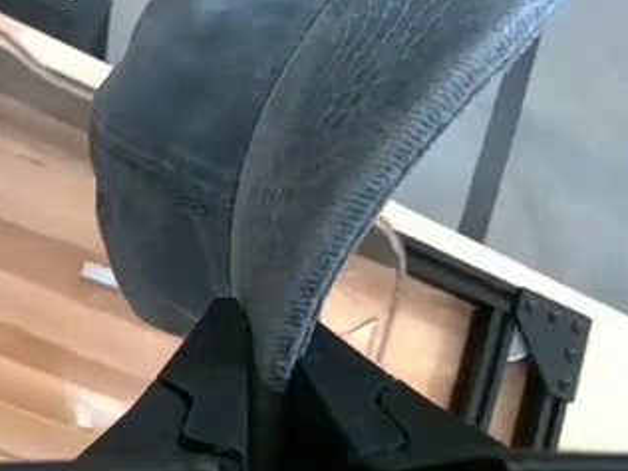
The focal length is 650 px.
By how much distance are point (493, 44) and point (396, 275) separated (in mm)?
379

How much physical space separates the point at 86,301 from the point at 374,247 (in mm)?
193

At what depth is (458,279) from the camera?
470 mm

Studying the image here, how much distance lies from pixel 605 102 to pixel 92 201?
67.71 inches

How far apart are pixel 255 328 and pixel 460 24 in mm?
49

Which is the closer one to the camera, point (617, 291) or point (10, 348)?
point (10, 348)

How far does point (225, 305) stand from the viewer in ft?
0.329

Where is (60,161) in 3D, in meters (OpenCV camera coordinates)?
(-0.152, -0.044, 0.366)

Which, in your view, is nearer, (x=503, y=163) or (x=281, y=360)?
(x=281, y=360)

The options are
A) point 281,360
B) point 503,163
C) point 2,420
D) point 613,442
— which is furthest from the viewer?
point 503,163

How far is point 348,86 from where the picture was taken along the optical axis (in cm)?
9.4

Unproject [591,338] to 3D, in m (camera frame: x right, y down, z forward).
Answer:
(0.196, 0.074, 0.507)

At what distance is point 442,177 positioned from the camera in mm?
1561

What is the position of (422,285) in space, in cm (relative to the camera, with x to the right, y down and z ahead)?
(7.2, 3.4, 46.8)

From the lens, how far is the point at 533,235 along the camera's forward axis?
1660mm

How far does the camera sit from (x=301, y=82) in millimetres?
103

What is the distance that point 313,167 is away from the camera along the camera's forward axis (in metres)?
0.091

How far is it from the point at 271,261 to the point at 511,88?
1.705 meters

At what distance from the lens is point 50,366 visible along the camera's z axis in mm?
353

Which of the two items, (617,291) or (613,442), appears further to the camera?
(617,291)

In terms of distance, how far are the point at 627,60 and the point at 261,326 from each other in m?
2.016

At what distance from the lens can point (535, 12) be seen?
87 mm

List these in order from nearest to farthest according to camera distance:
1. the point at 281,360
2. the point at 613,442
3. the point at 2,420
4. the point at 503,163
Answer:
the point at 281,360 < the point at 2,420 < the point at 613,442 < the point at 503,163
